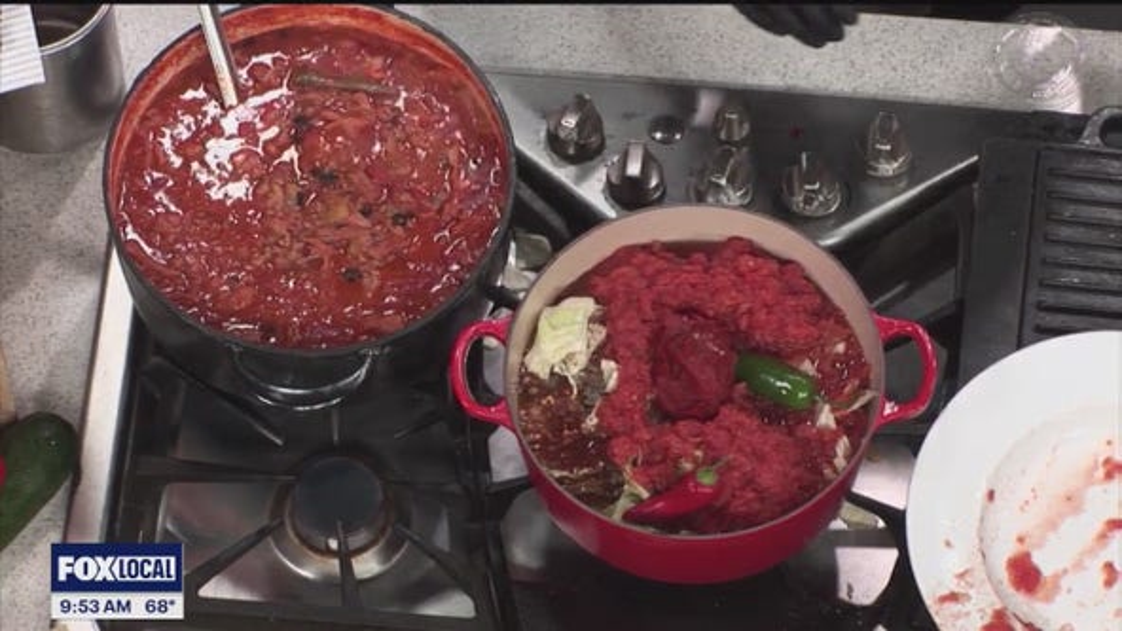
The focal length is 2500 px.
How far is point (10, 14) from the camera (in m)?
1.913
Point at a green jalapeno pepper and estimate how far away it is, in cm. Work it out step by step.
Pixel: (778, 381)
Opposite edges: (738, 362), (817, 398)
Apparent span = √((817 - 738)² + (398 - 362)²) = 87 px
True span ≈ 6.1 cm
Depth = focal length × true span / apparent span = 2500 × 6.1 / 87 = 175.3 cm
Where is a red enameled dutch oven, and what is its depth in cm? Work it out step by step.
Pixel: (692, 546)
Opposite edges: (465, 406), (935, 379)
Apparent span = √((935 - 465)² + (406 - 379)²) = 471 px
True span ≈ 33.1 cm
Depth = focal length × true span / apparent span = 2500 × 33.1 / 471 = 175.7 cm
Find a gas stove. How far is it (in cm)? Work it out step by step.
Pixel: (467, 482)
Opposite edges: (72, 626), (1020, 118)
Apparent span = √((1020 - 72)² + (626 - 118)²) = 1076 px
True span ≈ 81.2 cm
Depth = focal length × true span / apparent span = 2500 × 81.2 / 1076 = 188.7 cm
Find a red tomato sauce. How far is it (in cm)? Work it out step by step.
Pixel: (311, 190)
Opposite edges: (114, 220), (508, 160)
Apparent span = √((508 - 114)² + (220 - 160)²) = 399 px
True span ≈ 30.2 cm
Depth = focal length × true span / apparent span = 2500 × 30.2 / 399 = 189.2 cm
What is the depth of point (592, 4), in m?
2.094
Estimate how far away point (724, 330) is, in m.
1.791
